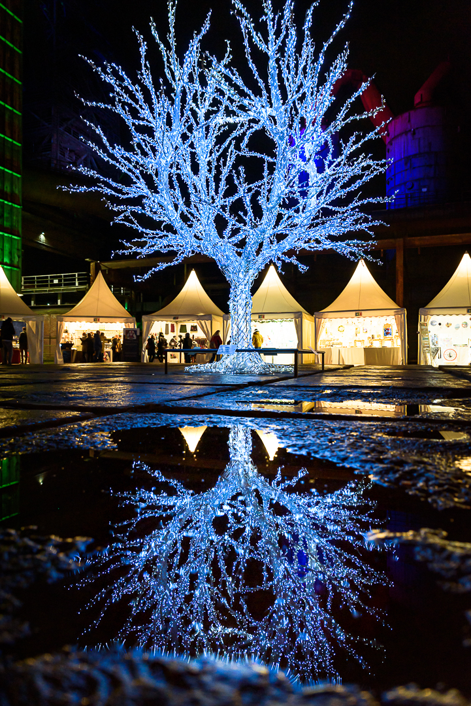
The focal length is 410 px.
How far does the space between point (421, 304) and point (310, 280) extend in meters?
5.18

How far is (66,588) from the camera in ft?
1.29

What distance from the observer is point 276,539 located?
0.56 metres

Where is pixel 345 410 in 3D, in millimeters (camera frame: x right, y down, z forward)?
(523, 272, 1932)

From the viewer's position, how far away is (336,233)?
6.68 metres

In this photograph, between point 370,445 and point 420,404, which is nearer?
point 370,445

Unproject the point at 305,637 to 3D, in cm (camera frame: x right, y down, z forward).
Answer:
(6, 25, 36)

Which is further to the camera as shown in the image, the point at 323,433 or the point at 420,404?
the point at 420,404

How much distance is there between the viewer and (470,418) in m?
1.65

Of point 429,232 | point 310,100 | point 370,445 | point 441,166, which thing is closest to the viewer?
point 370,445

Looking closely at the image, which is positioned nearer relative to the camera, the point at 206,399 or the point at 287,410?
the point at 287,410

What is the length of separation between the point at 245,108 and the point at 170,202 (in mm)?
1793

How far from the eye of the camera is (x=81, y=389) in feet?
9.56

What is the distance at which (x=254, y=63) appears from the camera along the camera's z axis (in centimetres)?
566

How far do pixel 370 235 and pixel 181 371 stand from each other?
1165cm

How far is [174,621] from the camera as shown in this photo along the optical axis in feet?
1.22

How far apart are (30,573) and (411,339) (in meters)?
19.4

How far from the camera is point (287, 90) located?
576cm

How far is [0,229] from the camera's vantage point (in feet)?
53.2

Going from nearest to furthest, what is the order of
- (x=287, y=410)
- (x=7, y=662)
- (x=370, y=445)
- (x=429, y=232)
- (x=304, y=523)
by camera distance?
(x=7, y=662) → (x=304, y=523) → (x=370, y=445) → (x=287, y=410) → (x=429, y=232)

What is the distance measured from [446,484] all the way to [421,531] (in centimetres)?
26

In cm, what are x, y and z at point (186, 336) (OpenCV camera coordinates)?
(-163, -53, 1350)

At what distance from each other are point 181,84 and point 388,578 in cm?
691
